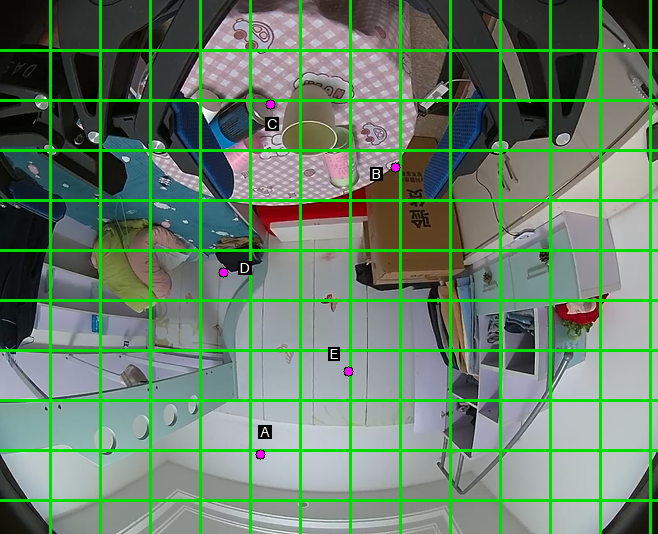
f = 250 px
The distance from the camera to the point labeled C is 0.4 m.
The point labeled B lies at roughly 1.3 m from the camera.
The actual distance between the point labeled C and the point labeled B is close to 1.1 m.
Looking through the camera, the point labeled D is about 2.0 m away.
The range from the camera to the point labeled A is 1.7 m.
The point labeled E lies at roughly 1.8 m from the camera.
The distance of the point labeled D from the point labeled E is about 1.3 m.
